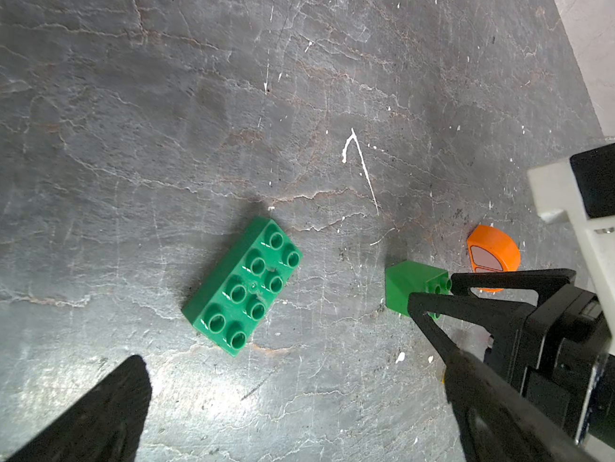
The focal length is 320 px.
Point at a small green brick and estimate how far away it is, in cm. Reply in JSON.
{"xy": [227, 306], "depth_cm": 16.2}
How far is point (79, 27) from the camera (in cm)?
13.6
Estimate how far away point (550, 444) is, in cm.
6.3
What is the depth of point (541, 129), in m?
0.467
